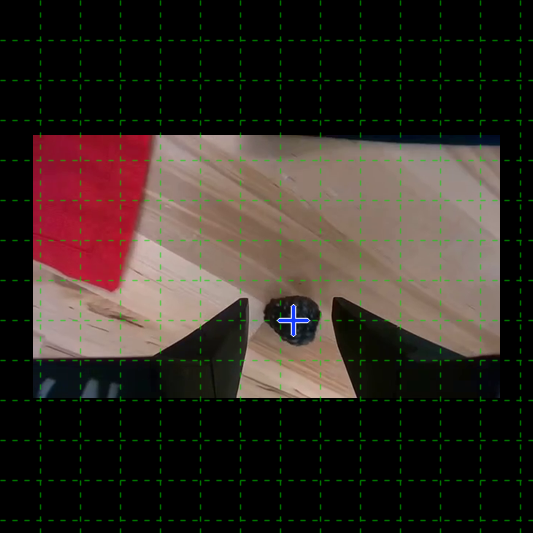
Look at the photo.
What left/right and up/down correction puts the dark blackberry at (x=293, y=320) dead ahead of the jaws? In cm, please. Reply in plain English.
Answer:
0.0 cm left and 0.9 cm down, roughly.
